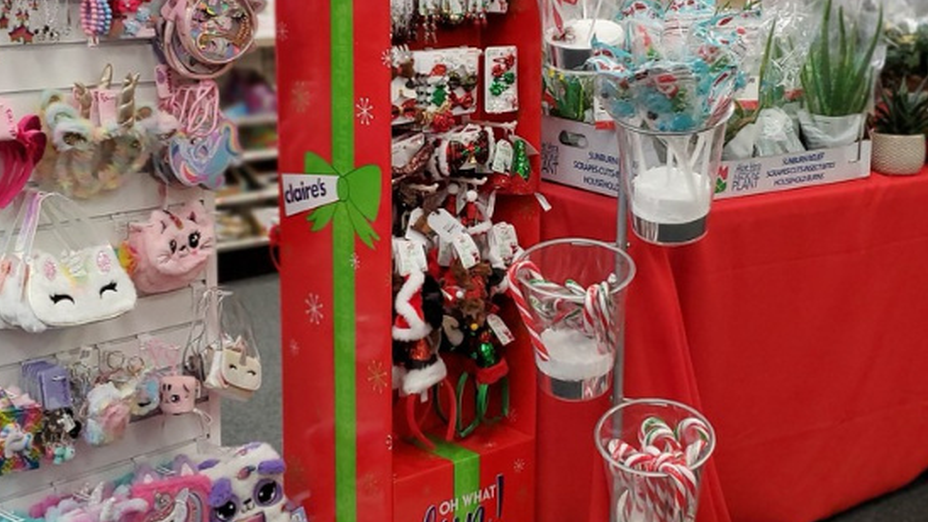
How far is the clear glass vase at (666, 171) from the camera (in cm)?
245.1
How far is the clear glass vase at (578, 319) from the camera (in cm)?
260.0
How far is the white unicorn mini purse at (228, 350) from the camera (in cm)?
276.2
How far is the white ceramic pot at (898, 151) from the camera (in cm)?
331.6
